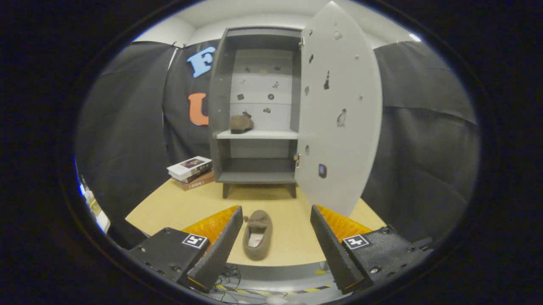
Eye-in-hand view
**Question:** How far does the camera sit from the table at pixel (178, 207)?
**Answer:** 45.9 cm.

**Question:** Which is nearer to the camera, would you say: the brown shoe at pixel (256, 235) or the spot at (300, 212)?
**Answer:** The brown shoe at pixel (256, 235).

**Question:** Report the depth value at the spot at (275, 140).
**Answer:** 80.9 cm.

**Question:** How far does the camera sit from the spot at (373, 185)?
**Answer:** 92.1 cm.

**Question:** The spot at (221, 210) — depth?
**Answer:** 51.2 cm.

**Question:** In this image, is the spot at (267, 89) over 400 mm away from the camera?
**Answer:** Yep.

